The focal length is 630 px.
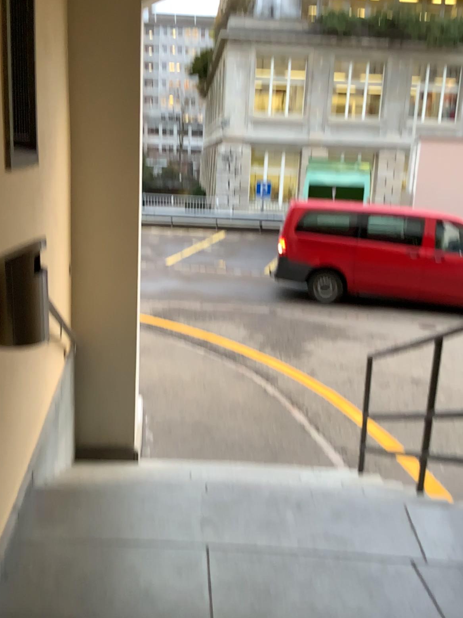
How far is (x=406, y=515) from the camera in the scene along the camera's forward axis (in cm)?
265

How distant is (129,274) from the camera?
4421 millimetres

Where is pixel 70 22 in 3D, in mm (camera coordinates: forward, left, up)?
(3973, 1046, 1863)

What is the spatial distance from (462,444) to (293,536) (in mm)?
1088

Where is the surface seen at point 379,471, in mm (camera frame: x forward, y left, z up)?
(3630, -838, -916)

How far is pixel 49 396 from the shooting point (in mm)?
2983

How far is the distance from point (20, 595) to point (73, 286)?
8.63ft

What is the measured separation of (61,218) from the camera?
11.6 ft

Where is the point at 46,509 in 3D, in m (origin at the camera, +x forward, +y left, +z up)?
(2.58, 0.76, -0.82)

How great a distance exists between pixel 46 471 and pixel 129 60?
2.62m

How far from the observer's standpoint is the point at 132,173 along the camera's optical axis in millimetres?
4220

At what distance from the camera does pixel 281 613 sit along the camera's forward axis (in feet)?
6.69

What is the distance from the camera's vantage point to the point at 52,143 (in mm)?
3182

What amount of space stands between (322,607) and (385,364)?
2171 millimetres

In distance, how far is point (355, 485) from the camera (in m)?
2.79

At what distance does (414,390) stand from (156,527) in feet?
6.22

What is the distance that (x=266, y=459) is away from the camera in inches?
180

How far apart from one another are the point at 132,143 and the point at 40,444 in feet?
7.17
